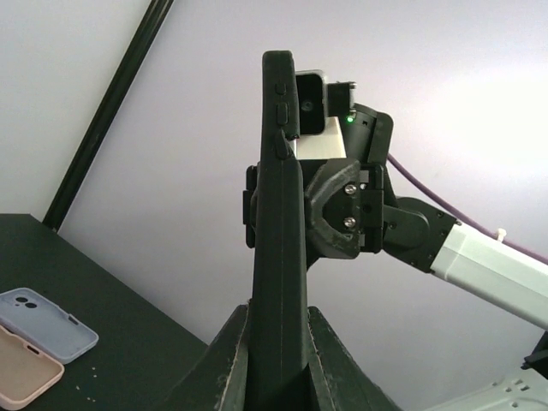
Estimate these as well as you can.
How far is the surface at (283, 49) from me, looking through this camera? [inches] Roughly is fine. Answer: It's 28 inches away.
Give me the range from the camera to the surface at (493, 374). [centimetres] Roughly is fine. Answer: The surface at (493, 374) sits about 61 centimetres away.
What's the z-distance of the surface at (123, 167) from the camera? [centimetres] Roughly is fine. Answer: It's about 80 centimetres away.
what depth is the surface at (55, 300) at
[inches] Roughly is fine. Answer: About 22 inches from the camera.
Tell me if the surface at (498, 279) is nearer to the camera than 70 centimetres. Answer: Yes
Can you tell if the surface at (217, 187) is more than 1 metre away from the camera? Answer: No
